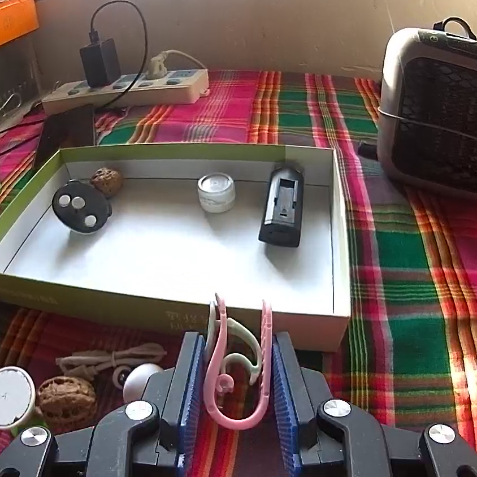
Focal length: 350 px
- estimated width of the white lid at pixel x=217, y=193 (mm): 27
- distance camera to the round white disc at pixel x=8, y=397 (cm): 13.1
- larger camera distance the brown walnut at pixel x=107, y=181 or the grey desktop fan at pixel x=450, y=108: brown walnut
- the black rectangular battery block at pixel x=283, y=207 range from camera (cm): 22.2
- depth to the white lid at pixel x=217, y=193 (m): 0.243
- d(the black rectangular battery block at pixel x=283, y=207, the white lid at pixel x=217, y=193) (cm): 5.0
